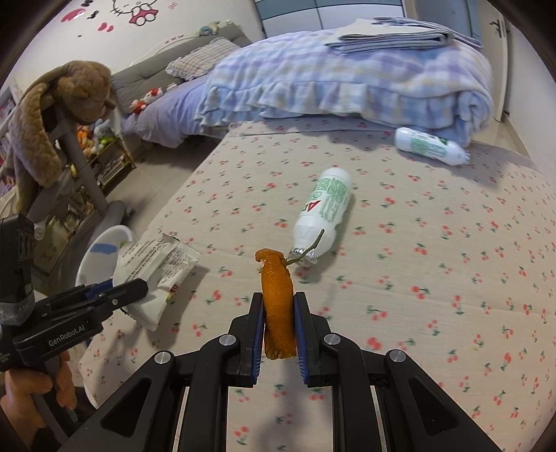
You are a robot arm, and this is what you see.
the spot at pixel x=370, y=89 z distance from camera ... 23.0 cm.
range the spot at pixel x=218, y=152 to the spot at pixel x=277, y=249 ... 26.9 cm.
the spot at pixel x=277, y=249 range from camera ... 21.9 cm.
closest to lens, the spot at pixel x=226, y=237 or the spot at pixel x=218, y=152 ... The spot at pixel x=226, y=237.
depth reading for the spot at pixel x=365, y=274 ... 18.2 cm.
